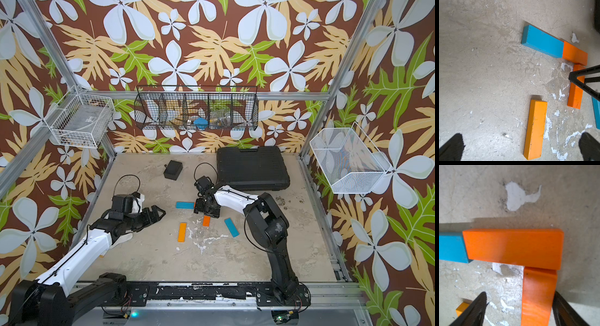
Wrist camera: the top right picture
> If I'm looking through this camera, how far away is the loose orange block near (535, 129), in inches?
8.4 in
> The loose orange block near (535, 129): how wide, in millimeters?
32 mm
